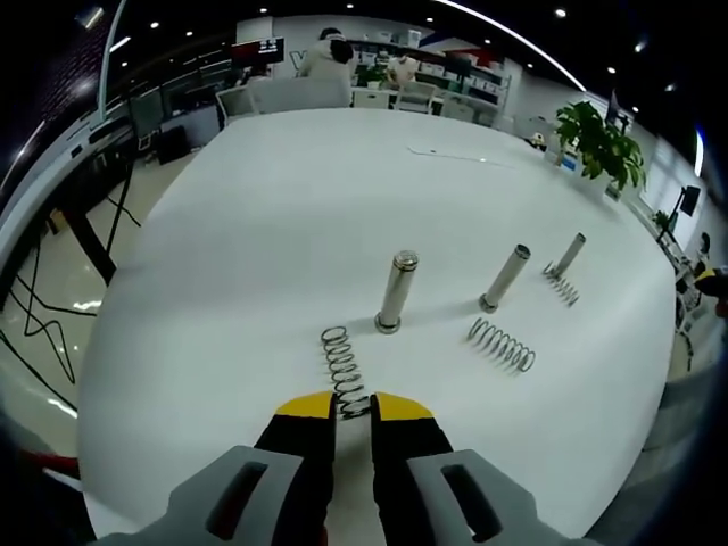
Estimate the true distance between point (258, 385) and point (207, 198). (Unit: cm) 26.1
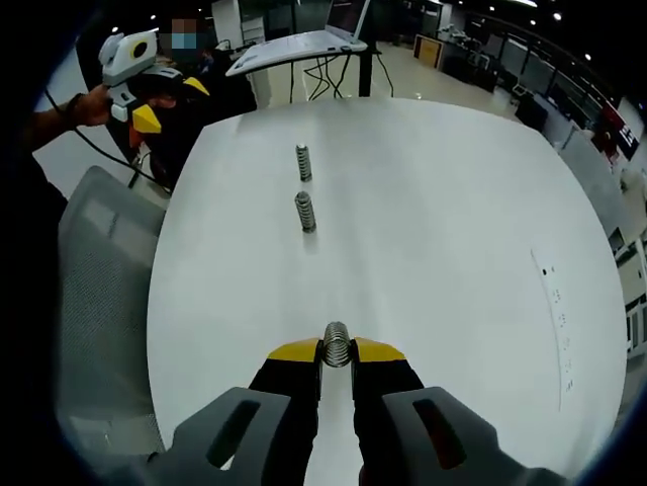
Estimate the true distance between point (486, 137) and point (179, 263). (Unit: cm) 65.8
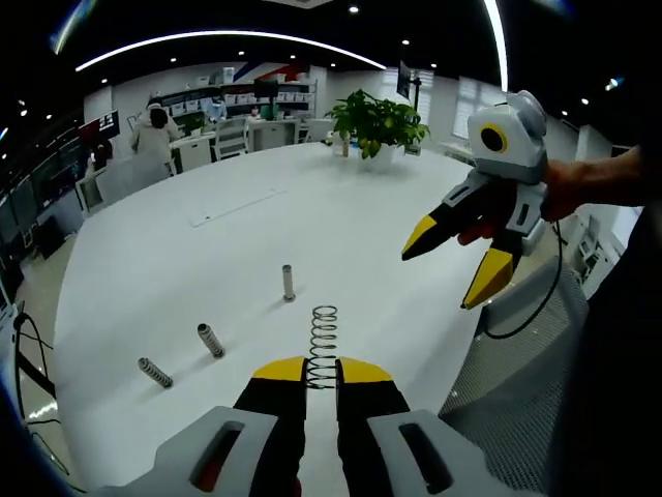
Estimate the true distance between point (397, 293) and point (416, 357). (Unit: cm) 10.9
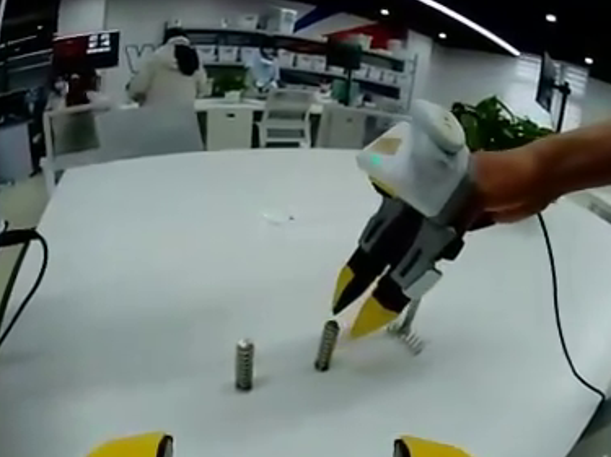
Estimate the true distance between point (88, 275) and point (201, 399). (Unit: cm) 27.5
